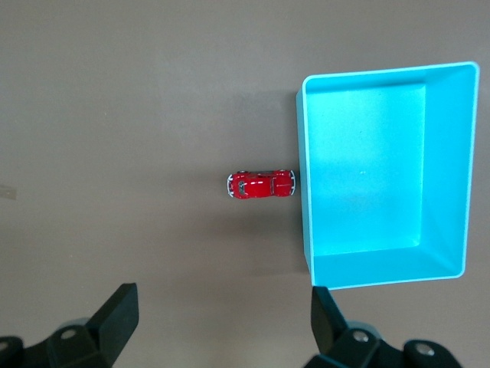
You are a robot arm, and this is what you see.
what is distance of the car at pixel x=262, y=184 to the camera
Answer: 48.8 cm
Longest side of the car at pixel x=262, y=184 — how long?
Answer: 11.5 cm
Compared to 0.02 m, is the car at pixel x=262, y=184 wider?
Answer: yes
